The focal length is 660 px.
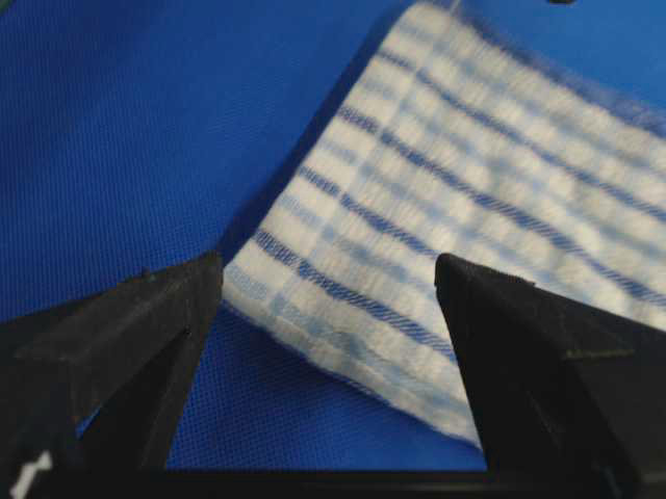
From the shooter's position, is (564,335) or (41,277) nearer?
(564,335)

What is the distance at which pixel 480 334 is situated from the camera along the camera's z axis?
132mm

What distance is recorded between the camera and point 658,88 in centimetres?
23.2

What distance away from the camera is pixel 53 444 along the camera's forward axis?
9.0 cm

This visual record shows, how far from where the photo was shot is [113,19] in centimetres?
24.9

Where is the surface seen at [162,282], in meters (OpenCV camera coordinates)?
(-0.032, 0.007, 0.135)

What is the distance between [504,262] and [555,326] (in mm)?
107

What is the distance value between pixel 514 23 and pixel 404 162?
0.237 ft

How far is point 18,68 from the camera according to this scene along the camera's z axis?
0.243 meters

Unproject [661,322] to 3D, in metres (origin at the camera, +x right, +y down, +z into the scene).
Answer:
(0.104, 0.024, 0.202)

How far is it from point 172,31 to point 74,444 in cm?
18.9

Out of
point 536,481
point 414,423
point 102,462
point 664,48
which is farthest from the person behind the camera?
point 664,48

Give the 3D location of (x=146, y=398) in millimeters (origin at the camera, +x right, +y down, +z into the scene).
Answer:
(-35, 31, 133)

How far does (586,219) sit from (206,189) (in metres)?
0.125

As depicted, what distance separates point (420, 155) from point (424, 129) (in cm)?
1.0

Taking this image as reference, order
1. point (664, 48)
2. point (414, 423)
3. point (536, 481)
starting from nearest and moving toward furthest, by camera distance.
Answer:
1. point (536, 481)
2. point (414, 423)
3. point (664, 48)

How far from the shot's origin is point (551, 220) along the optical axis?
0.215 meters

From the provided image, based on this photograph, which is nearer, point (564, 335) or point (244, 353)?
point (564, 335)

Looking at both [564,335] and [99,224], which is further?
[99,224]

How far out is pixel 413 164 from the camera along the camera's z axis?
22.3 centimetres

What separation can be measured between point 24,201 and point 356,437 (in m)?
0.135

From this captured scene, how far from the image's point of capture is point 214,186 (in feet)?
0.732

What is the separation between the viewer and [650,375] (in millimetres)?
89
